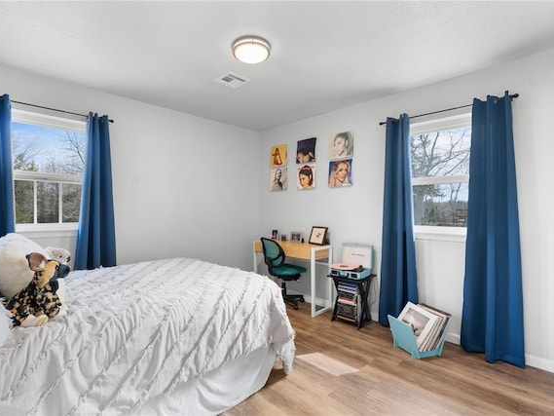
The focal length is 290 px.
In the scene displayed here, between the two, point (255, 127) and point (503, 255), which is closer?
point (503, 255)

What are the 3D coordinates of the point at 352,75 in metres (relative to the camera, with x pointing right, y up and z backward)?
(0.70, 1.23, -2.76)

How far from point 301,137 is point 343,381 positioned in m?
2.95

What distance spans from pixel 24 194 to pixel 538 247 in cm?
453

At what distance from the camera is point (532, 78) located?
96.8 inches

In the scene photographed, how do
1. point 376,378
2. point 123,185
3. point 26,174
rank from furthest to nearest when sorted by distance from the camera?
point 123,185
point 26,174
point 376,378

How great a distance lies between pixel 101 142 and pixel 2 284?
2.00 meters

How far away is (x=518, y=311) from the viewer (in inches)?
93.9

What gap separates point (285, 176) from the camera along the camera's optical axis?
4278 mm

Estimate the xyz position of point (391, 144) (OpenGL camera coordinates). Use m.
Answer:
(1.21, 0.67, -3.16)

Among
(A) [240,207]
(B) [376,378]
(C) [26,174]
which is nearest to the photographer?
(B) [376,378]

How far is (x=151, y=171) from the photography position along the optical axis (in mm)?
3453

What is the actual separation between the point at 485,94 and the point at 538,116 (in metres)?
0.45

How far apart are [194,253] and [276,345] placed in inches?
82.2

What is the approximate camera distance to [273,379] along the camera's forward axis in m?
2.14

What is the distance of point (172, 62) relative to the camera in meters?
2.46

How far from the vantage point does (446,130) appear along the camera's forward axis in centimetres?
301

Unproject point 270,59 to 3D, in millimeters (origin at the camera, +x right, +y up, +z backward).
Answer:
(-59, 1227, -2433)

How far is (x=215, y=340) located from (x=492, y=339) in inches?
88.5

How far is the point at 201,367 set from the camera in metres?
1.66

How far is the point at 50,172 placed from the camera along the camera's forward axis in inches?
112

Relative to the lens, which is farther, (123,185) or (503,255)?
(123,185)
